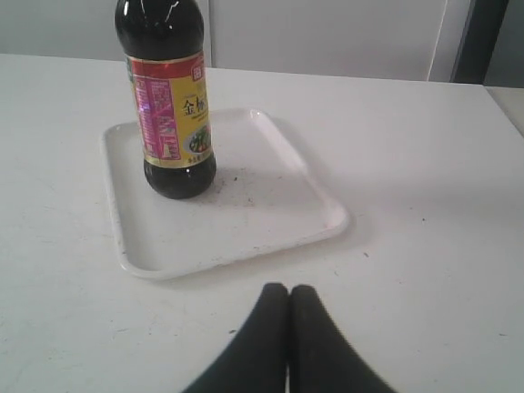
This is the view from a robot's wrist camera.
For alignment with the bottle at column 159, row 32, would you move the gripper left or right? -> left
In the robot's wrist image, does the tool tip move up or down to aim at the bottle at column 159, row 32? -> up
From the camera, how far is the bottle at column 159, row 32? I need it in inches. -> ~12.6 inches
